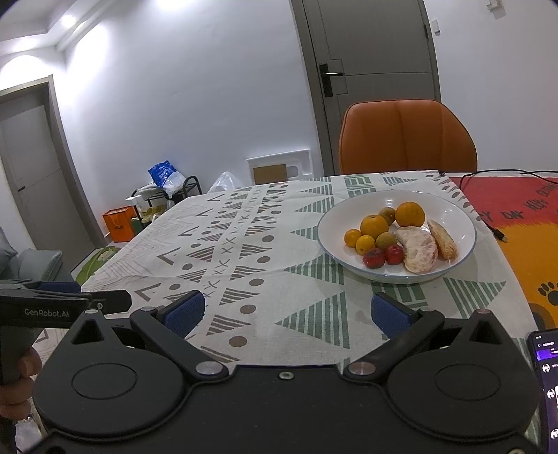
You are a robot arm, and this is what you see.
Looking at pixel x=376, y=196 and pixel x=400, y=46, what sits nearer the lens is pixel x=376, y=196.
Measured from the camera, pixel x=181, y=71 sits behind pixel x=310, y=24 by 0.9 feet.
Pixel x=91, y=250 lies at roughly 7.6 feet from the camera.
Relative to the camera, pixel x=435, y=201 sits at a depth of 1.1 feet.
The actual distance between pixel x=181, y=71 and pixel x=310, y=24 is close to 3.3 feet.
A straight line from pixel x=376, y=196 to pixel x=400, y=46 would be 5.1 feet long.
